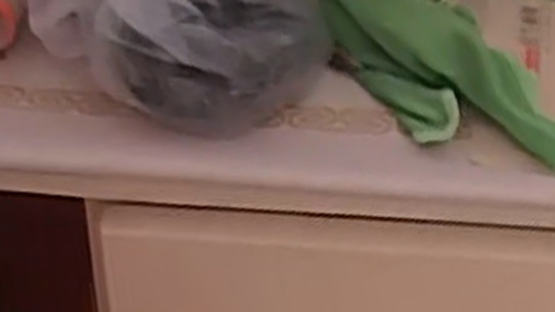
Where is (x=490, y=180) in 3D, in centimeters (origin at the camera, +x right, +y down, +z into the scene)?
(10.1, 1.2, 51.4)

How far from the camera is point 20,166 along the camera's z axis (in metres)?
0.514

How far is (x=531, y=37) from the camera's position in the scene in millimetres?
617

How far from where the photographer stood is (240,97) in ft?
1.706

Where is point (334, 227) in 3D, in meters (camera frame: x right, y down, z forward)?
(0.029, 0.036, 0.544)

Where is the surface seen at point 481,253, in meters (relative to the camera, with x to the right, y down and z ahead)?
(0.100, 0.048, 0.532)

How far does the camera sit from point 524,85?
21.60 inches

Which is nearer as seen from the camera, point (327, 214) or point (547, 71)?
point (327, 214)

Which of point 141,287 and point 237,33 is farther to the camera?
point 141,287

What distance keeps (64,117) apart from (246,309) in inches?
5.45

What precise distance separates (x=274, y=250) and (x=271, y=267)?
0.011m

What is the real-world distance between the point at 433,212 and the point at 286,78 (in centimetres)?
9.6

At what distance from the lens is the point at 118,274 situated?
562 millimetres

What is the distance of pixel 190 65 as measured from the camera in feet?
1.682

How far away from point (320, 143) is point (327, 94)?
0.040 m

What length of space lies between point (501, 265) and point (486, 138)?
63 millimetres

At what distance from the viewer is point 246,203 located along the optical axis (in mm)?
533

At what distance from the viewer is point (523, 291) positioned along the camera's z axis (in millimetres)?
547

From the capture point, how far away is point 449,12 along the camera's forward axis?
1.818 feet

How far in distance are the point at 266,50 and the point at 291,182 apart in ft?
0.210
